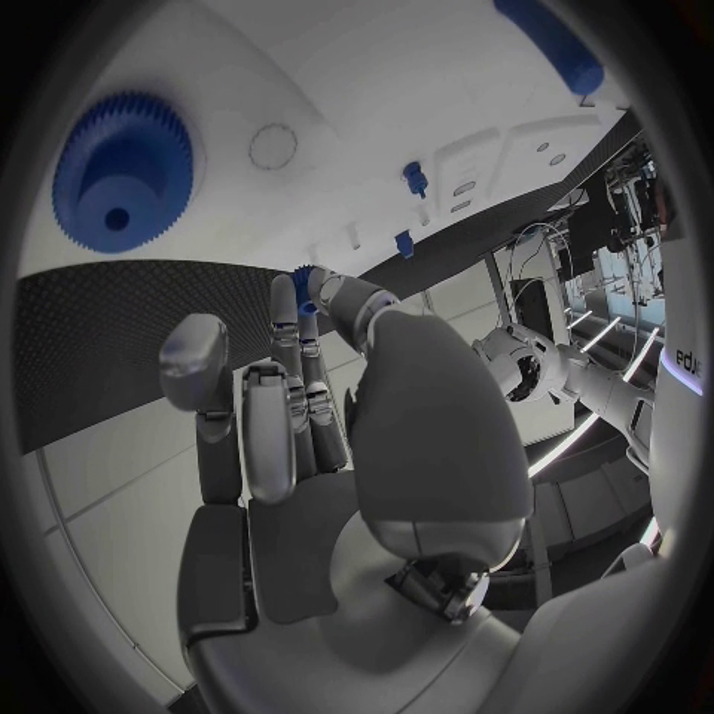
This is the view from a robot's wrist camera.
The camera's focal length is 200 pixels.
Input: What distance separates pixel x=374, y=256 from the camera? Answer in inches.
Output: 11.5 inches
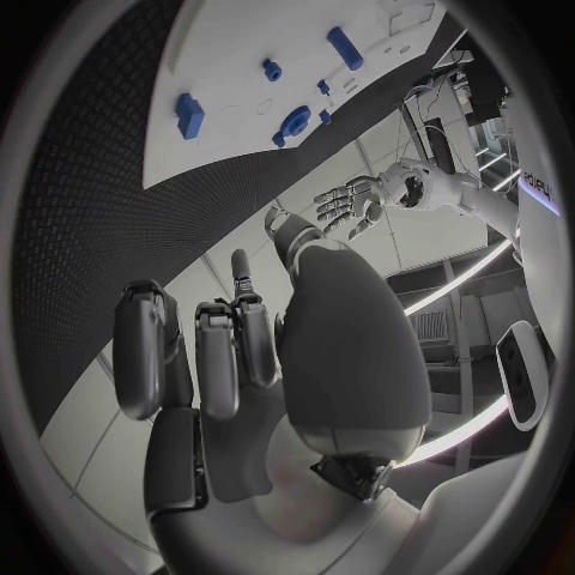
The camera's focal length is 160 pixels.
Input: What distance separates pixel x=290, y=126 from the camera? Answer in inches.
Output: 9.0 inches
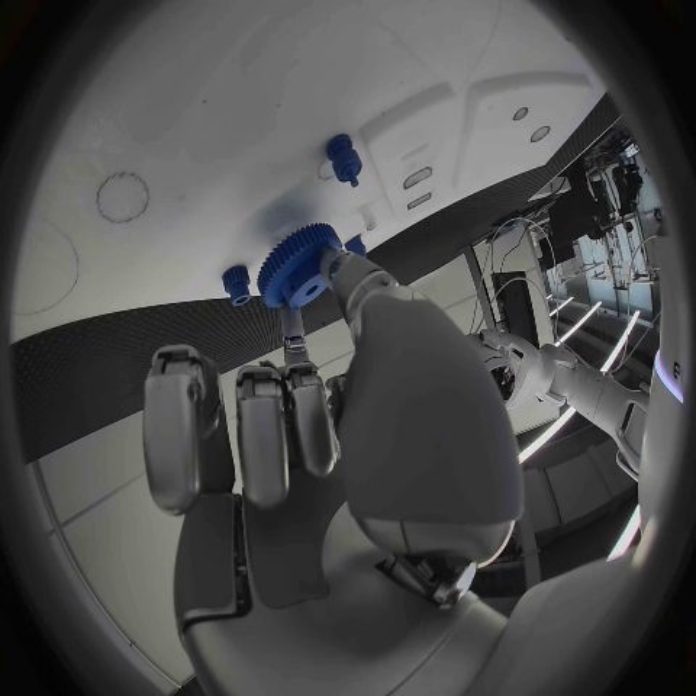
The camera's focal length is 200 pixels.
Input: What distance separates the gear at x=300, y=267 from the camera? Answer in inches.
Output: 4.9 inches
